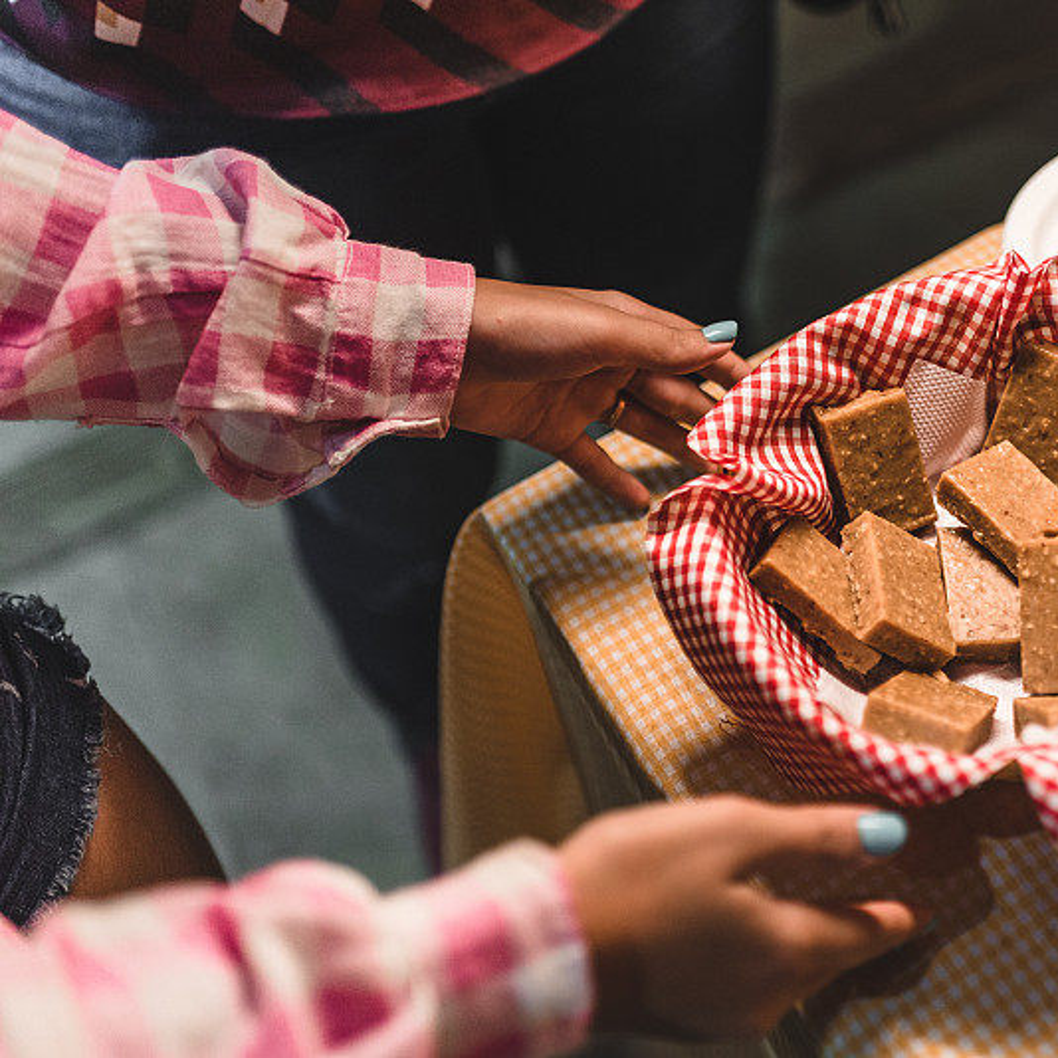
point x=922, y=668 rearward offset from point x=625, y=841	13.3 centimeters
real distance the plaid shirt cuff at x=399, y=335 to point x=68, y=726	20.4 centimeters
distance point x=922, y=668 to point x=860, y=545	5.3 centimeters
